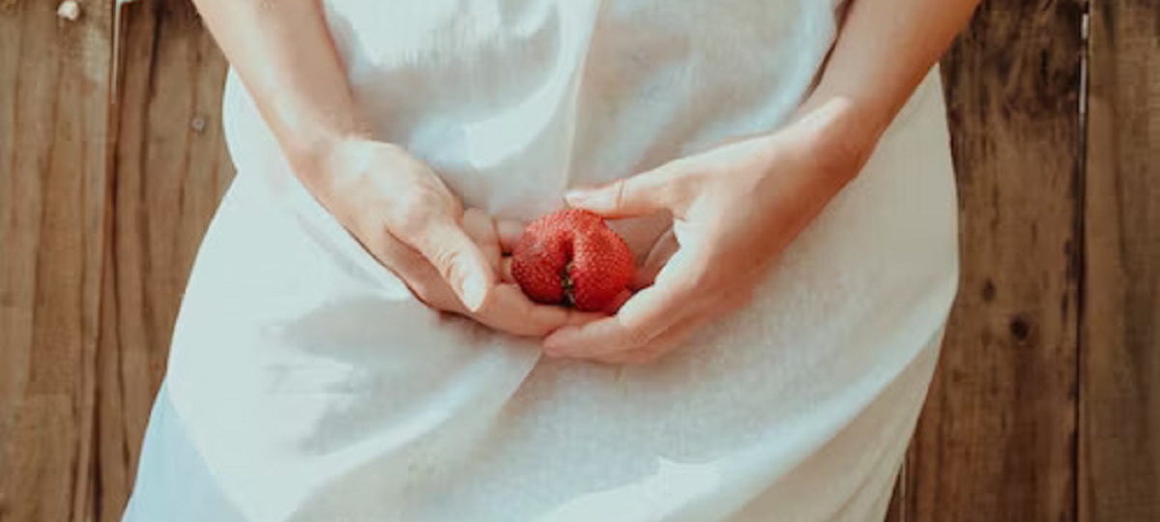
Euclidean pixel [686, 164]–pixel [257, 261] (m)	0.2
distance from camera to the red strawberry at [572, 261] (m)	1.2
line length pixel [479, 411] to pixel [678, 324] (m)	0.1
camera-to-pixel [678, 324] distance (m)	1.2
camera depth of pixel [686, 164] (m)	1.2
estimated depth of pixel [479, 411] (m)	1.2
